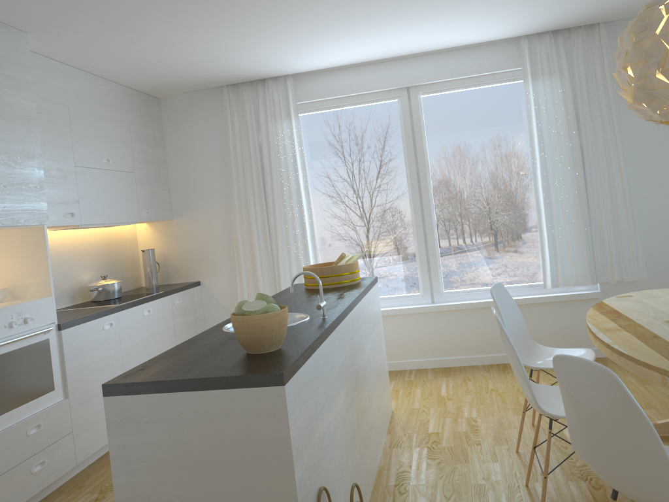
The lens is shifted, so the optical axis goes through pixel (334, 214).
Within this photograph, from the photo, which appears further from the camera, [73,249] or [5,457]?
[73,249]

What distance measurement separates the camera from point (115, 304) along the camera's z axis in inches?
163

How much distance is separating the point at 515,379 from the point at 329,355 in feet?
8.62

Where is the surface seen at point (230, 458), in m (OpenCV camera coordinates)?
(-0.31, 0.74, 1.75)

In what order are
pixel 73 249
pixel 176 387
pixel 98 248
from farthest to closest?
pixel 98 248 → pixel 73 249 → pixel 176 387

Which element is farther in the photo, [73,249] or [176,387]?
[73,249]

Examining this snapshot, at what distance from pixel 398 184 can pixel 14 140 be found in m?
3.04

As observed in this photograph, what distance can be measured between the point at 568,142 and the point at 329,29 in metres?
2.16

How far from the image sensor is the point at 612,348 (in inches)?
94.7

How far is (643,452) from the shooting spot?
62.5 inches

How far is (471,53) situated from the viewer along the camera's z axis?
4.93 metres

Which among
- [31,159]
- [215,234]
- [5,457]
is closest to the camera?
[5,457]

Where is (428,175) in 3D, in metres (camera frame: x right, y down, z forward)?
(0.83, -0.34, 5.09)

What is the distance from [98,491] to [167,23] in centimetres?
279

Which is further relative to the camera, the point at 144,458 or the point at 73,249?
the point at 73,249

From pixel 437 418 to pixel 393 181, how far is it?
213 cm

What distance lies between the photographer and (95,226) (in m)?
4.54

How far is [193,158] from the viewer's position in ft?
17.8

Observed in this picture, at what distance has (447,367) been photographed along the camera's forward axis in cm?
500

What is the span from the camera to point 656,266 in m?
4.68

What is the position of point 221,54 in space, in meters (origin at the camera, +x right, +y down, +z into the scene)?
(-0.84, -1.20, 4.33)

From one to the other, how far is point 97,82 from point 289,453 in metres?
3.69

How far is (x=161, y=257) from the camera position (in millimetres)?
5494
